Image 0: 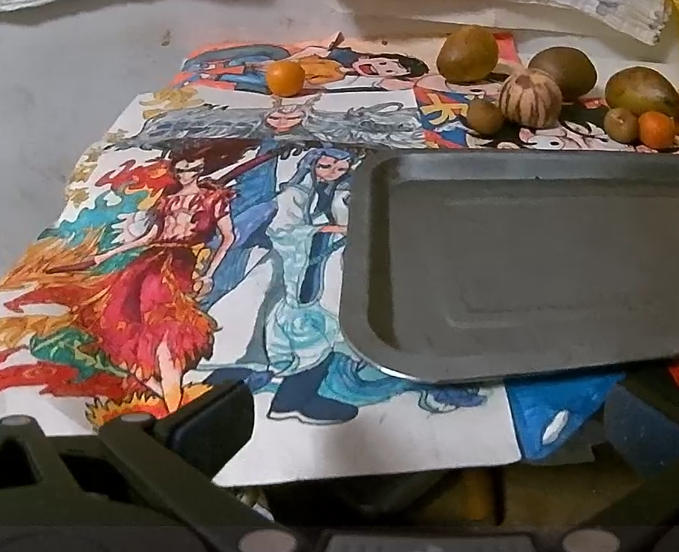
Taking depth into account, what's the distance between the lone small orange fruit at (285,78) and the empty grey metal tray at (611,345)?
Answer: Around 0.370 metres
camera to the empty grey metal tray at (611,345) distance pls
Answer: Around 0.196 metres
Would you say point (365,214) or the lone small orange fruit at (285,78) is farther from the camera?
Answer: The lone small orange fruit at (285,78)
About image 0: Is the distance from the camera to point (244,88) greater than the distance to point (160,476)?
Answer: Yes
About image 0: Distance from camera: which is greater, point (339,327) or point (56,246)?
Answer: Point (56,246)
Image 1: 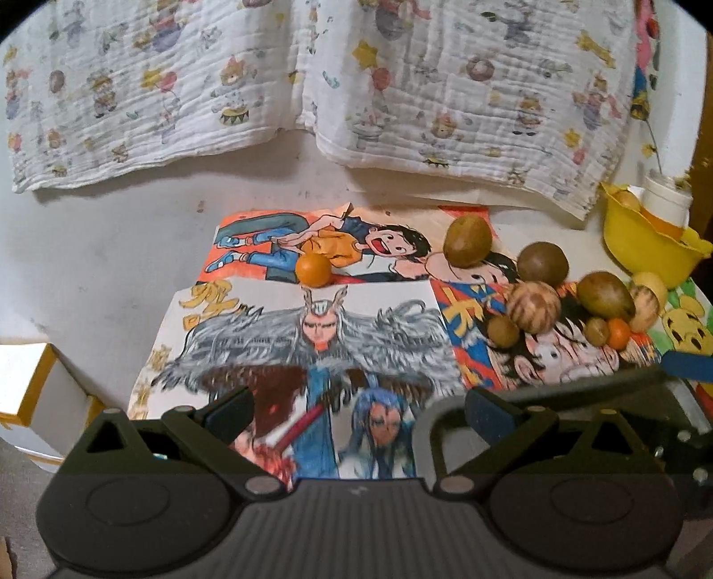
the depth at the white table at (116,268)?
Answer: Around 0.442 metres
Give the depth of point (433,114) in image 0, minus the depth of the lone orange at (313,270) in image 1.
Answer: 0.117 metres
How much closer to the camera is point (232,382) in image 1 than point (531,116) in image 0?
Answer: 0.174 metres
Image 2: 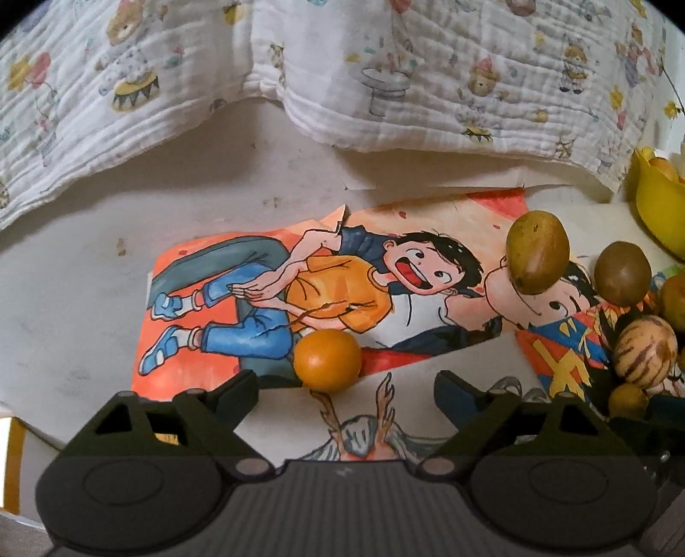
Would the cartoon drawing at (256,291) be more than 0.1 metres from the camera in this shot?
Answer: Yes
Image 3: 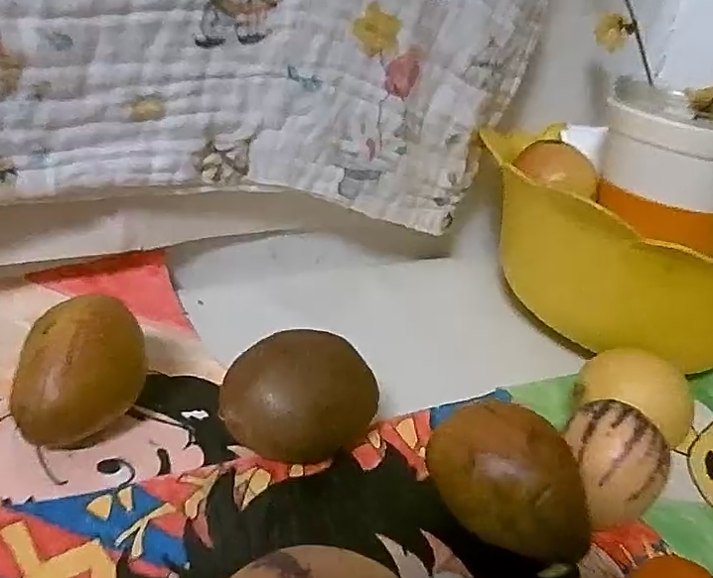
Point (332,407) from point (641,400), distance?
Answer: Around 0.140 metres
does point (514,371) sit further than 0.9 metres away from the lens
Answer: No
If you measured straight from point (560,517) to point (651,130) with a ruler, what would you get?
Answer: Around 0.226 metres
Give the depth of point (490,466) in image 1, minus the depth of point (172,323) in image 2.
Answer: -0.124 metres
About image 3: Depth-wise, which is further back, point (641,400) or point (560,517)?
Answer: Point (641,400)
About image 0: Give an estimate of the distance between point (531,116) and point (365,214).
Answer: Around 0.190 metres
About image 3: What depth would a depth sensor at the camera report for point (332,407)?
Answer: Around 0.288 metres
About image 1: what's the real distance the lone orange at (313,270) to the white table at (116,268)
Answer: Around 0.390 metres
